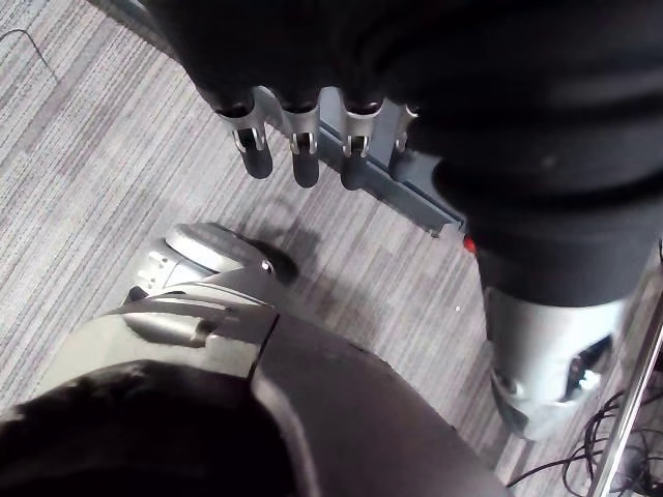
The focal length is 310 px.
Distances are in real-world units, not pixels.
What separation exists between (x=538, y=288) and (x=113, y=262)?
0.610m

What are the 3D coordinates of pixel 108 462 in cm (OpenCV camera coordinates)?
(-6.3, 5.5, 8.4)

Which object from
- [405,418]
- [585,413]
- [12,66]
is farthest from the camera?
[585,413]

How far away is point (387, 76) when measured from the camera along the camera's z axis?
2.58 inches

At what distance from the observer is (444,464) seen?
113 mm

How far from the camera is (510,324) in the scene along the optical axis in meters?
0.086

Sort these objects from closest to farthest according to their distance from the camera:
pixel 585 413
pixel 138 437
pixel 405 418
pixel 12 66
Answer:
pixel 138 437
pixel 405 418
pixel 12 66
pixel 585 413

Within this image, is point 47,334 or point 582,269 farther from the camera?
point 47,334

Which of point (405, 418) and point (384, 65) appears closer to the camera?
point (384, 65)

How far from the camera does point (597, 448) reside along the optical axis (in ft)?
2.478

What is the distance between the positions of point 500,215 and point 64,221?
0.645 meters

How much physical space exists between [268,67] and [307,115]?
0.176 ft

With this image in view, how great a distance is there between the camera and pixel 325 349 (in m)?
0.145

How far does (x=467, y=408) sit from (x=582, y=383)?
0.678 meters

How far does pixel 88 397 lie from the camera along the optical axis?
99 mm

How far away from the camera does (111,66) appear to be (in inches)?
20.20

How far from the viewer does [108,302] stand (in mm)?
515

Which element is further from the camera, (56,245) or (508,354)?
(56,245)

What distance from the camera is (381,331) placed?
0.622 meters

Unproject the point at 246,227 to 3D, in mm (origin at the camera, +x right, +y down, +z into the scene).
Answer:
(-169, -55, 562)

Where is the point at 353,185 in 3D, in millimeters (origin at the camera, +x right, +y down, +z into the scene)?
(8, -45, 197)

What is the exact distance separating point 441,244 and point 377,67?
2.014ft

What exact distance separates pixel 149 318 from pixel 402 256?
0.535m
